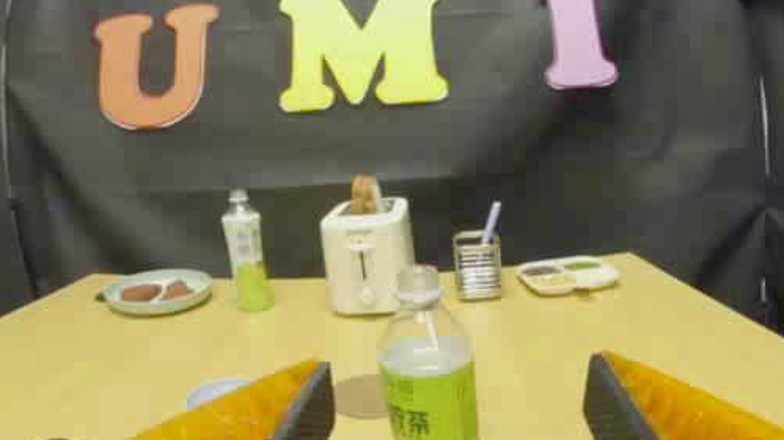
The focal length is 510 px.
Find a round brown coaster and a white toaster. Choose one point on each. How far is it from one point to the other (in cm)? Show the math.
Round brown coaster: at (360, 396), depth ≈ 45.3 cm
White toaster: at (368, 253), depth ≈ 69.0 cm
Offset across the image ≈ 12.8 cm
Depth offset = 69.0 - 45.3 = 23.7 cm
Distance = √(offset across the image² + depth offset²) = √(12.8² + 23.7²) = 26.9 cm
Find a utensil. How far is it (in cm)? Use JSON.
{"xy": [478, 267], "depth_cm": 77.0}
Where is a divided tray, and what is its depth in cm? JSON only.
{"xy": [571, 275], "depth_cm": 78.6}
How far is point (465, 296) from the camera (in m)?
0.75
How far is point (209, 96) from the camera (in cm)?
97.1
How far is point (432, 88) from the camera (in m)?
1.01
